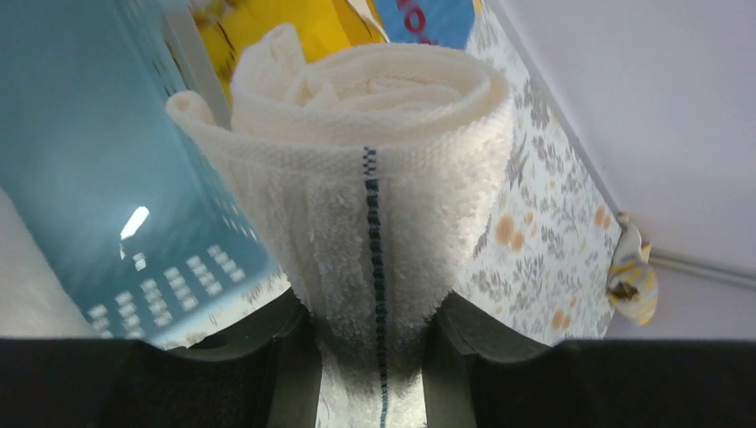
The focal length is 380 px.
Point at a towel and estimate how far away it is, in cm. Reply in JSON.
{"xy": [357, 158], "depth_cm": 6.5}
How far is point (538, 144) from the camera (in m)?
0.525
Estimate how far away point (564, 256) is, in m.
0.640
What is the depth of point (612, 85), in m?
0.471
